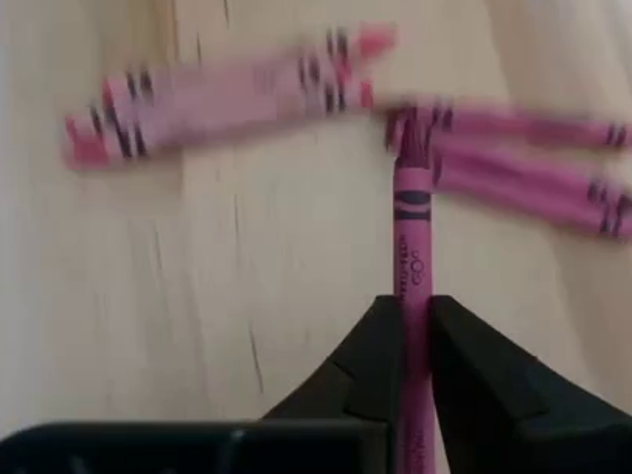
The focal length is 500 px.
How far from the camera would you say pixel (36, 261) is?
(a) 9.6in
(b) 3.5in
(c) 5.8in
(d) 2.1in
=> c
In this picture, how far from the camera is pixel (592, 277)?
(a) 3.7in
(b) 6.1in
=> b
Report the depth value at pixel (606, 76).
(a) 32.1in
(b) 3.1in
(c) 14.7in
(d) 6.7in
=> d
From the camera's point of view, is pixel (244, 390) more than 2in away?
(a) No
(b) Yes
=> b
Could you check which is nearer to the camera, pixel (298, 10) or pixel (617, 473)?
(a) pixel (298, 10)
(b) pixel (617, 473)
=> b
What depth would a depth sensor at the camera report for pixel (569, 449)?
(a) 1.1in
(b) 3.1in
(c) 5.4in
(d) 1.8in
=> d
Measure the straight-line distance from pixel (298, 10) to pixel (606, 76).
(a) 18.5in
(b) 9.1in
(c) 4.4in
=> c
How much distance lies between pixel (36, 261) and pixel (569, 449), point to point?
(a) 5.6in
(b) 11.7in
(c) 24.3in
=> a
